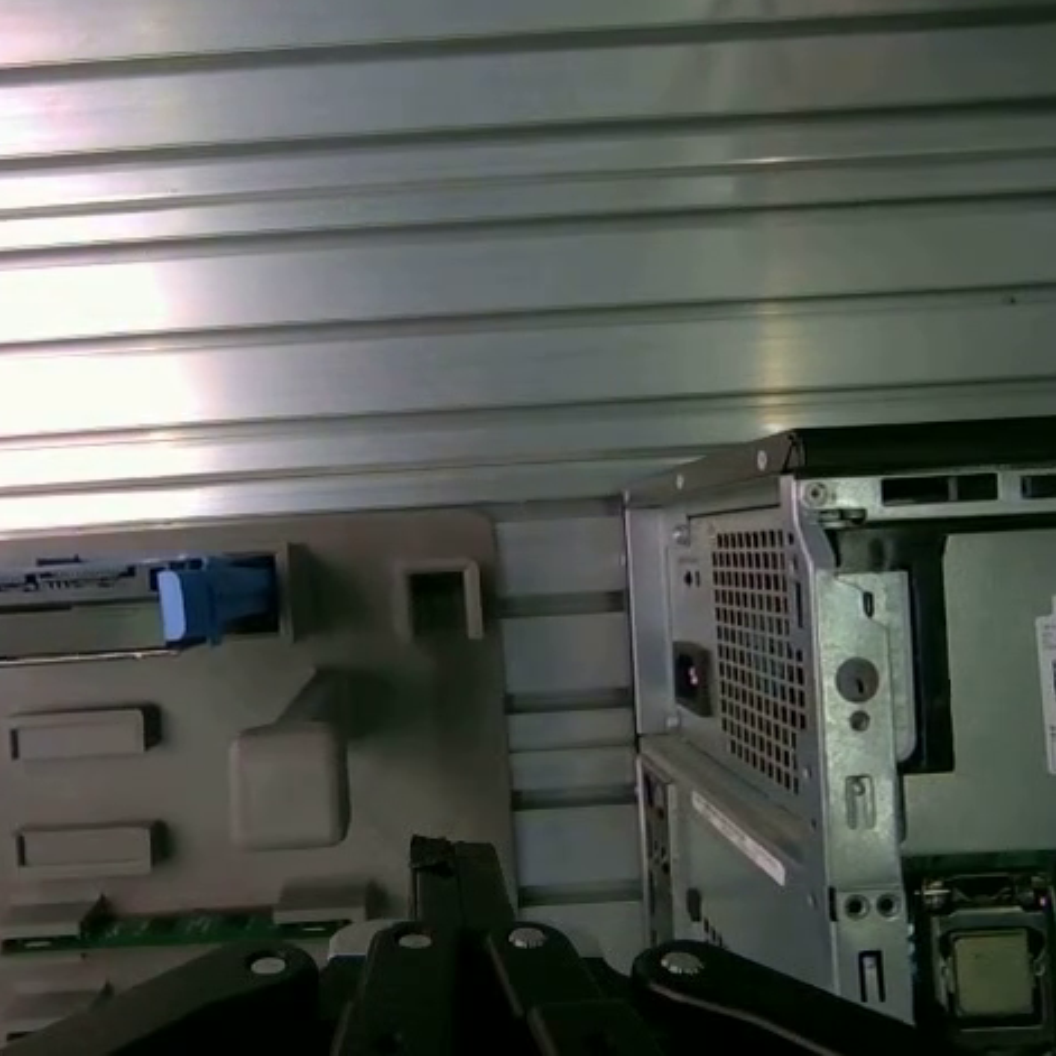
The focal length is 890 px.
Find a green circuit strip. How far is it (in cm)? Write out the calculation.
Location: (169, 931)
Edges: (69, 933), (345, 922)
Apparent size = √((345 − 69)² + (933 − 922)²) = 276 px
True size ≈ 10.5 cm
Distance from the camera = focal length × true size / apparent size = 890 × 10.5 / 276 = 33.9 cm
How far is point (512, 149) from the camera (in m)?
0.375
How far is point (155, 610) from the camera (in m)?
0.213
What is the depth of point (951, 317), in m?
0.371
